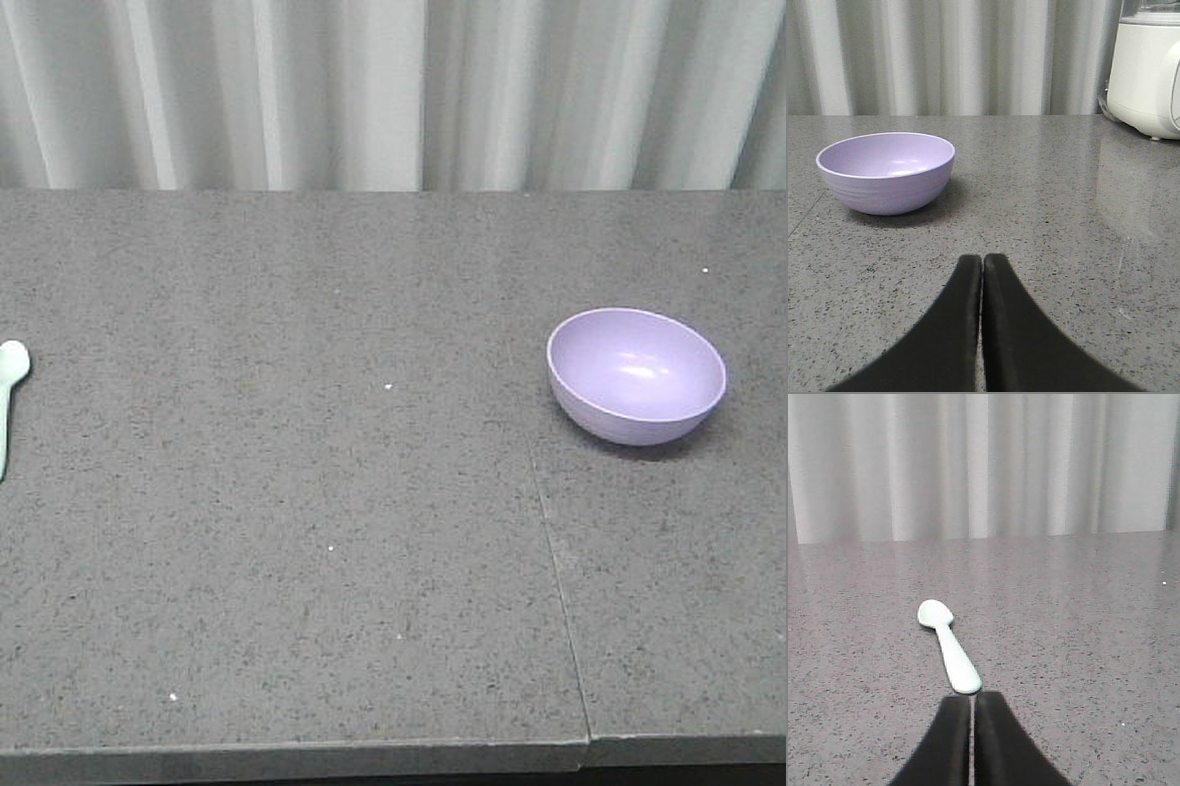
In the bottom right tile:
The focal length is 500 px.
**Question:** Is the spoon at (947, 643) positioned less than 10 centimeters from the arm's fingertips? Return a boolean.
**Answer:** False

